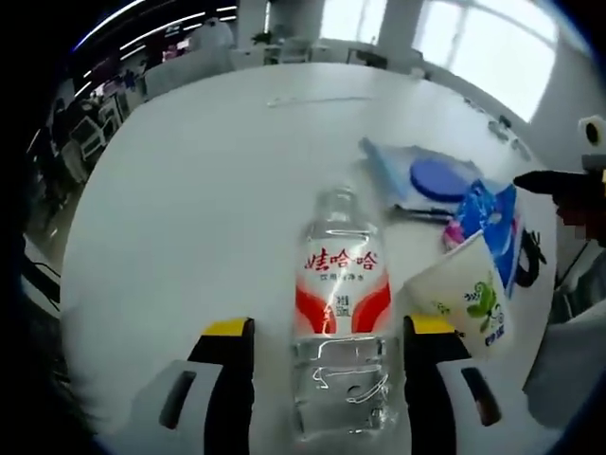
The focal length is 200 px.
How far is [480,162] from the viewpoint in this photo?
0.312 metres

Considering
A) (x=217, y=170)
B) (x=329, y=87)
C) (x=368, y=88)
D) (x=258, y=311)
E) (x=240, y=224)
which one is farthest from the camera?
(x=368, y=88)

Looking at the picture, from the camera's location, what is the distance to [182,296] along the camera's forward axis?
12.4 centimetres

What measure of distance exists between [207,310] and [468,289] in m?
0.172

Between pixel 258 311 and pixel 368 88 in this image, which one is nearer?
pixel 258 311

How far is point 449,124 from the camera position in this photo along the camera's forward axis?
1.350 ft

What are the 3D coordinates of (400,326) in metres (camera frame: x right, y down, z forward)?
(0.058, 0.069, 0.130)

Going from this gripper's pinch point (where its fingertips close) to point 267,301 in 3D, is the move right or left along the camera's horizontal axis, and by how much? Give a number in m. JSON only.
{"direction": "left", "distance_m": 0.036}

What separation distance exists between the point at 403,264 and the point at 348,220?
0.253ft

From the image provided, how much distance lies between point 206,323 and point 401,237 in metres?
0.177

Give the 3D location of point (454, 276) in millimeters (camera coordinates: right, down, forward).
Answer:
(76, 24, 96)

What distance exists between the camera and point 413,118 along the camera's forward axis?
0.368 metres

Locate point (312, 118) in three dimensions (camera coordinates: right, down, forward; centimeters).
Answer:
(-1.5, -18.9, 29.5)

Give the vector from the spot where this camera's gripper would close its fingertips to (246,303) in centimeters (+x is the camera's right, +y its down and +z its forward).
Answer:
(-5.1, -0.1, 0.6)

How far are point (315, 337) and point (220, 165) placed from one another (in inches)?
8.63

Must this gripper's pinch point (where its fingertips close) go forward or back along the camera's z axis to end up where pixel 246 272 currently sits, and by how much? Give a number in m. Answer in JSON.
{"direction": "forward", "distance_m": 0.019}

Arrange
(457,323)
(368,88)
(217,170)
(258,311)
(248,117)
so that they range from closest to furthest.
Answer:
(457,323) < (258,311) < (217,170) < (248,117) < (368,88)

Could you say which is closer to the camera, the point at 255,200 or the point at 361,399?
the point at 361,399

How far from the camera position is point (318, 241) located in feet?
0.339

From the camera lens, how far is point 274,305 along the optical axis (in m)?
0.132

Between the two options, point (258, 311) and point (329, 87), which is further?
point (329, 87)

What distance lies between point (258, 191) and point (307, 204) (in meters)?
0.052

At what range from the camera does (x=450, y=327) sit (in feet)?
0.258

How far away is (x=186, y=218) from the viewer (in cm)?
16.4

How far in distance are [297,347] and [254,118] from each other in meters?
0.335

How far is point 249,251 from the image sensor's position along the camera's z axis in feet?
0.504

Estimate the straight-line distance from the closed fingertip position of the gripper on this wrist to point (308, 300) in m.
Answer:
0.043
